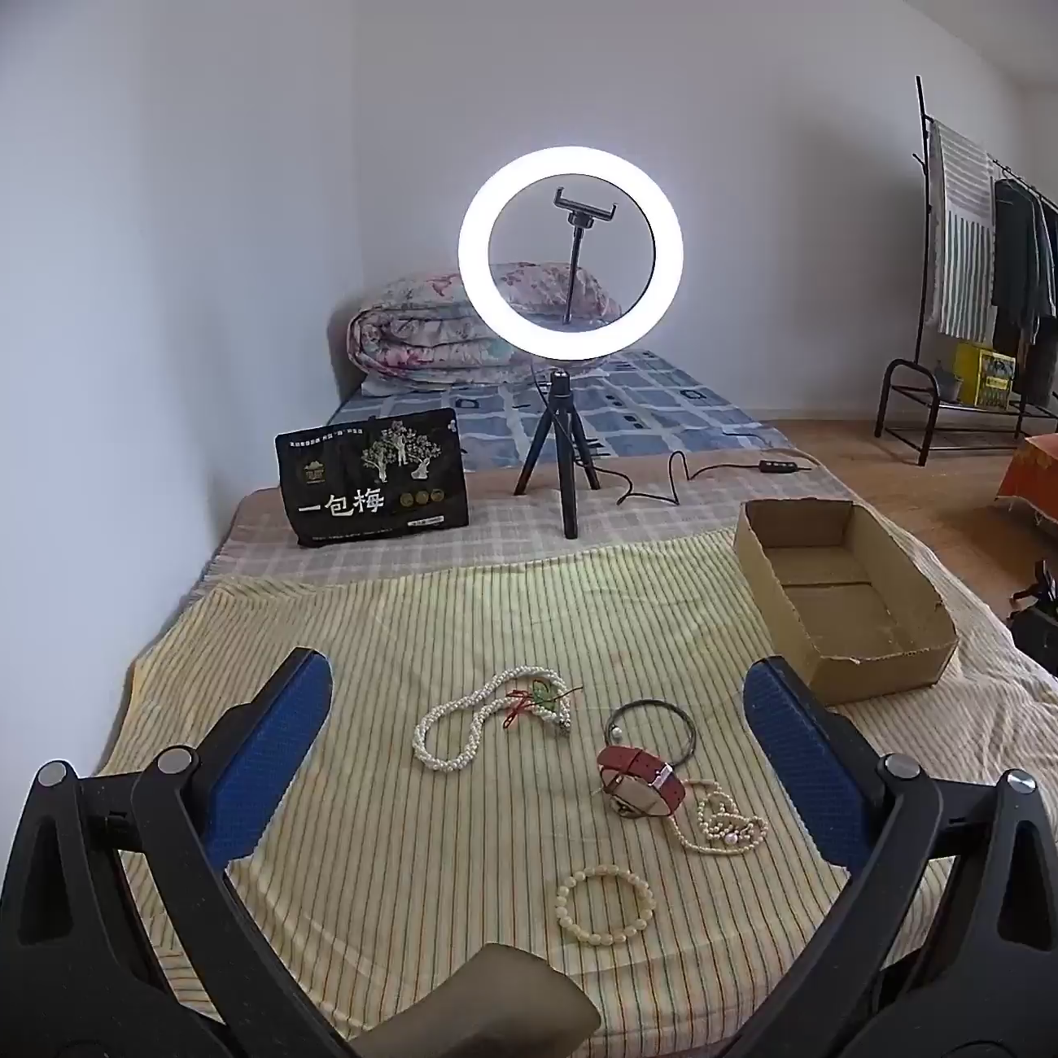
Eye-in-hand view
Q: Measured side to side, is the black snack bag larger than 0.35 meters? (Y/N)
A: N
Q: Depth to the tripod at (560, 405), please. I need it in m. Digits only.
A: 0.619
